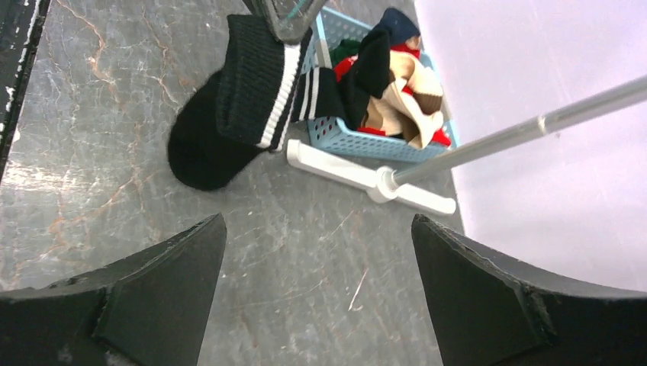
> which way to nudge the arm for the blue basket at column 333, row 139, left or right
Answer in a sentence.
Aligning the TCP with the blue basket at column 333, row 139 requires a shift to the right.
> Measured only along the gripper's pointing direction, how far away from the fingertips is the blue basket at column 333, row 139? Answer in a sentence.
Projected onto the approach axis, the distance from the fingertips to the blue basket at column 333, row 139 comes to 9.9in.
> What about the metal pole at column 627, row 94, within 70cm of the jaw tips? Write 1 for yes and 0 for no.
1
